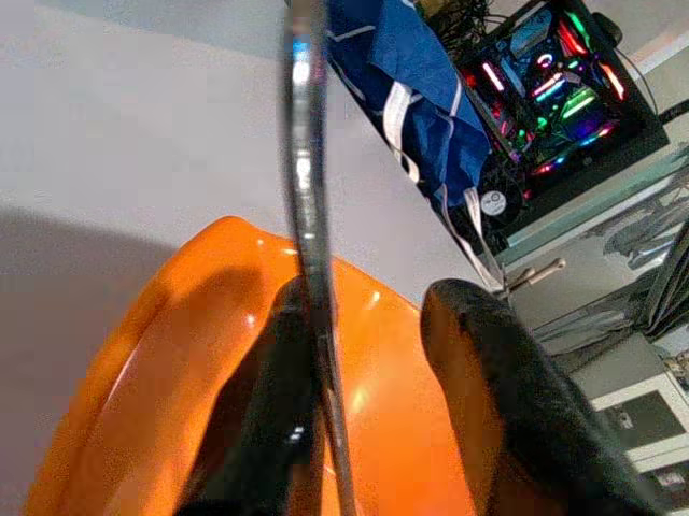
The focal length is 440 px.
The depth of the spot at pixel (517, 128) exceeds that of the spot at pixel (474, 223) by 0.38 meters.
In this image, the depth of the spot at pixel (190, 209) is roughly 0.19 meters.
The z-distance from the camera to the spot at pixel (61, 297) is 0.13 meters.
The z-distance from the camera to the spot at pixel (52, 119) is 0.16 meters.
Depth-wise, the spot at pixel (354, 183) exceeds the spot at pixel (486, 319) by 0.31 meters.
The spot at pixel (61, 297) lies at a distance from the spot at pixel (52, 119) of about 0.07 meters.
